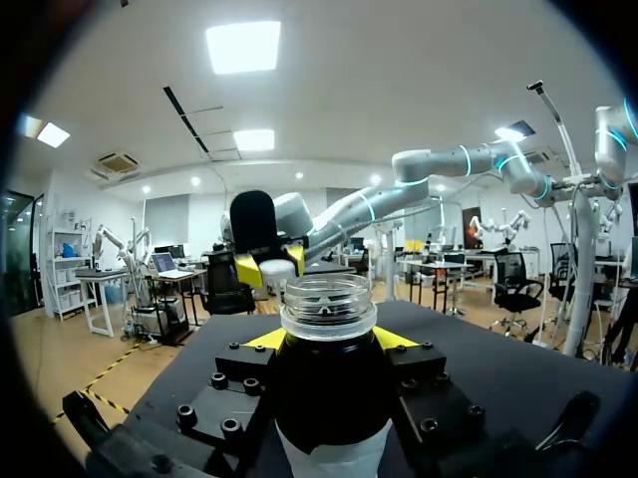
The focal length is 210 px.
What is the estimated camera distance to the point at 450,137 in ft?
7.601

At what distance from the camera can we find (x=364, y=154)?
306.4 cm

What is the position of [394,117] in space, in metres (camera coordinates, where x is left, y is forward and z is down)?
(-0.779, 2.011, -1.491)

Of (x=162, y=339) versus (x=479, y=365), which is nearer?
(x=479, y=365)

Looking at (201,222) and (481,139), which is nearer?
(481,139)

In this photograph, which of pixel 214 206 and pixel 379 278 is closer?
pixel 214 206

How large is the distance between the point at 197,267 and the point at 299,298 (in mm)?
3798

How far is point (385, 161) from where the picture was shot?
332.5 centimetres

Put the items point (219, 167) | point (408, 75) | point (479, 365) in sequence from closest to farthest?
point (479, 365) < point (408, 75) < point (219, 167)

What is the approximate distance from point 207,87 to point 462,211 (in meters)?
5.661

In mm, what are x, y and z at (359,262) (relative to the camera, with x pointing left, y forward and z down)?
(-717, 4569, 349)

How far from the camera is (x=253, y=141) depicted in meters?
2.372

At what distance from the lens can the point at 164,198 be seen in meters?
3.527

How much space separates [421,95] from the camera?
5.081 ft

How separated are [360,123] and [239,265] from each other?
2540mm

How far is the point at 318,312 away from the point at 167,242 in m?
4.794

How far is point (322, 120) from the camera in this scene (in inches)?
83.89

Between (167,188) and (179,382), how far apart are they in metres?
4.360

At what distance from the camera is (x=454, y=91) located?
4.479ft

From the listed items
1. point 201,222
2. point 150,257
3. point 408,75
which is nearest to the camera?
point 408,75

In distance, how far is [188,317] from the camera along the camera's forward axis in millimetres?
2265

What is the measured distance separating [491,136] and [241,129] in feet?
11.101

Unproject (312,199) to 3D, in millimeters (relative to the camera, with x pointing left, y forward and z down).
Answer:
(286, 4262, -961)
